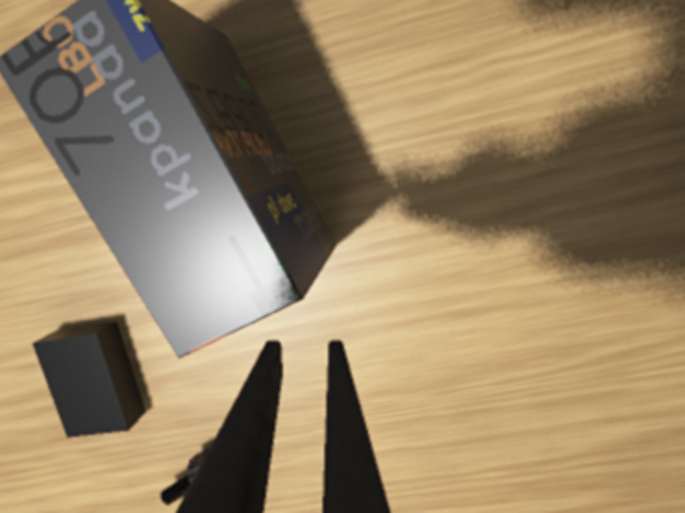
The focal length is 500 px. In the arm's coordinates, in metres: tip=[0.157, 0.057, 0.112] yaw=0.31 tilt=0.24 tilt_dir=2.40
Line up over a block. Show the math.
Block: pixel (91, 378)
Going straight down, the gripper lands at: (347, 261)
Error right in the picture ≈ -0.108 m
Error up in the picture ≈ -0.052 m
Picture right, in the arm's axes = (cos(yaw), sin(yaw)) = (cos(0.31), sin(0.31)) = (0.952, 0.305)
Picture up, in the arm's axes = (-sin(yaw), cos(yaw)) = (-0.305, 0.952)
Move = error right × picture right + error up × picture up = -0.108 × (0.952, 0.305) + (-0.052) × (-0.305, 0.952) = (-0.087, -0.082) m
New position = tip + move = (0.157, 0.057) + (-0.087, -0.082) = (0.070, -0.025) m
Length of the move = √((-0.087)² + (-0.082)²) = 0.120 m
Already lined up (within 0.02 m)? 0.120 ≥ 0.02, so no
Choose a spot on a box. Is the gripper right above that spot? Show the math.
Box: pixel (171, 160)
Going straight down, the gripper lands at: (347, 261)
Error right in the picture ≈ -0.037 m
Error up in the picture ≈ 0.042 m
Picture right, in the arm's axes = (cos(yaw), sin(yaw)) = (cos(0.31), sin(0.31)) = (0.952, 0.305)
Picture up, in the arm's axes = (-sin(yaw), cos(yaw)) = (-0.305, 0.952)
Move = error right × picture right + error up × picture up = -0.037 × (0.952, 0.305) + 0.042 × (-0.305, 0.952) = (-0.048, 0.029) m
New position = tip + move = (0.157, 0.057) + (-0.048, 0.029) = (0.109, 0.086) m
Length of the move = √((-0.048)² + 0.029²) = 0.056 m
Lined up (within 0.02 m)? 0.056 ≥ 0.02, so no
